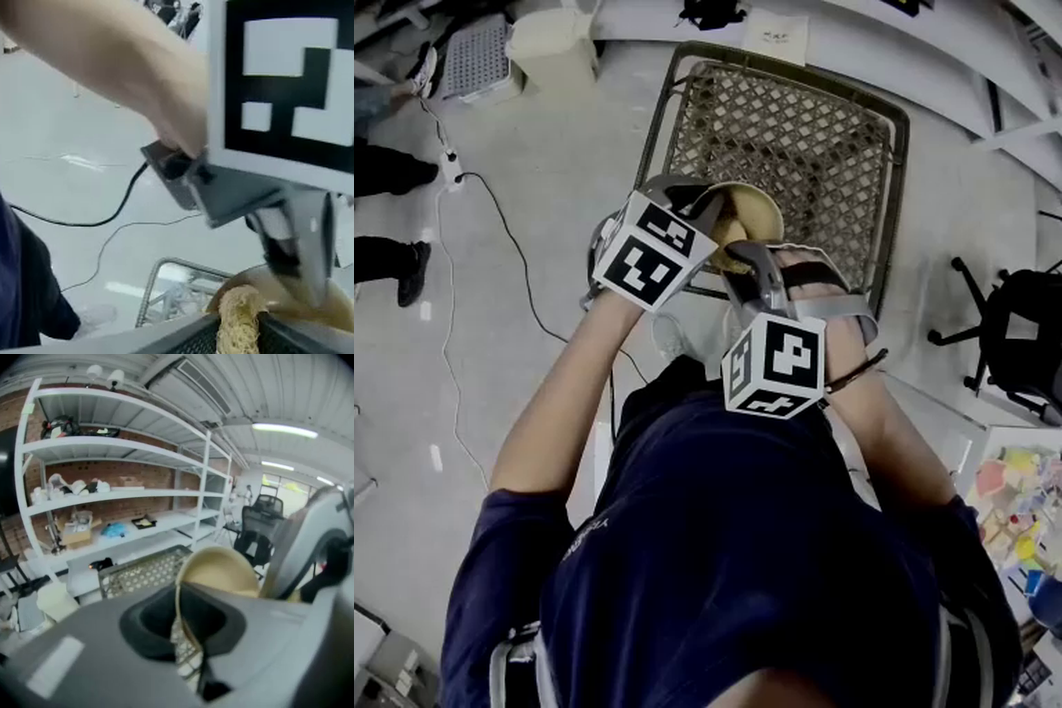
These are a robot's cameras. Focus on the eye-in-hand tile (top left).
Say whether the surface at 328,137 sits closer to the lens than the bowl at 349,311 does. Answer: Yes
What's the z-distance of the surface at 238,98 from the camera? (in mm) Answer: 67 mm
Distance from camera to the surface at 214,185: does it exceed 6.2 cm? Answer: Yes
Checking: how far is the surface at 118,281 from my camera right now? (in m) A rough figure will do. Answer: 0.88 m
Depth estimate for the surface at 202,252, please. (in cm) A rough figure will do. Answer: 107 cm
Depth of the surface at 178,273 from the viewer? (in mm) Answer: 427 mm
